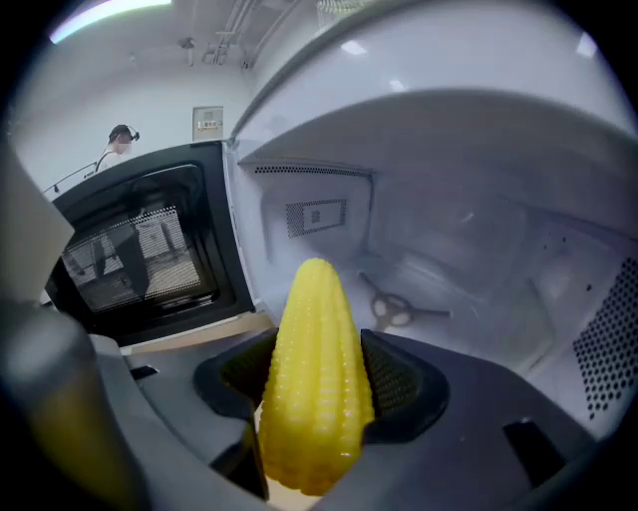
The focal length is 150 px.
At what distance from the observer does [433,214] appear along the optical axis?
21.8cm

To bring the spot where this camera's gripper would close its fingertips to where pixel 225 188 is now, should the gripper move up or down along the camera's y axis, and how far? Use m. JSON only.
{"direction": "up", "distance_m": 0.125}

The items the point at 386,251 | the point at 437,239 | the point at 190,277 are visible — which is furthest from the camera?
the point at 386,251

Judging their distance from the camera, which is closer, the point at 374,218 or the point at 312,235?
the point at 312,235

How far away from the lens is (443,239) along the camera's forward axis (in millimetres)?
216

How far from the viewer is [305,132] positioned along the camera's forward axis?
66 millimetres

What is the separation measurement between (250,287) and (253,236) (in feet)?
0.26

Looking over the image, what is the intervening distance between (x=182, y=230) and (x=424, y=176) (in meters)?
0.35

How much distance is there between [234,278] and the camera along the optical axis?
0.614ft

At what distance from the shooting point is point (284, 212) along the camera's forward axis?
0.21 metres

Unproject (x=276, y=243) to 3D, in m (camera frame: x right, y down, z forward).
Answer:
(-0.064, -0.018, 0.219)

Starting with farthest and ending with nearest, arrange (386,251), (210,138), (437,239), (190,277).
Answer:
(386,251) → (437,239) → (190,277) → (210,138)

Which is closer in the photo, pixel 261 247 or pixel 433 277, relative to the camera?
pixel 261 247

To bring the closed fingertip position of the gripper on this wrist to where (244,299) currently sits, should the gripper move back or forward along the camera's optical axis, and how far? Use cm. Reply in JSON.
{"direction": "forward", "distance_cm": 10.0}

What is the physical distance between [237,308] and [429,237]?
13.52 inches

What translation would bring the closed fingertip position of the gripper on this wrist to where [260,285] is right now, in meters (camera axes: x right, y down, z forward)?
(-0.077, -0.009, 0.096)

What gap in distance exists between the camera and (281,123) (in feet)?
0.20

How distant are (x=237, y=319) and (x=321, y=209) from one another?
229 mm

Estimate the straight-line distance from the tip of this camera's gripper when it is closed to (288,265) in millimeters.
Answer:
144

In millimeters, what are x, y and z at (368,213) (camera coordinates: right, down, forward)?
(106, -91, 313)

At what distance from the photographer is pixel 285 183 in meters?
0.18

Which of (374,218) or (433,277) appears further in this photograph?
(374,218)

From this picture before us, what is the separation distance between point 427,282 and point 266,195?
0.29m

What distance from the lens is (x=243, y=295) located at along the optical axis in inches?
8.00

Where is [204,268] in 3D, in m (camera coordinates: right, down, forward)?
(-0.147, 0.018, 0.166)

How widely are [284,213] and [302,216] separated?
3.4cm

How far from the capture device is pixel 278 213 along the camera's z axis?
20.1cm
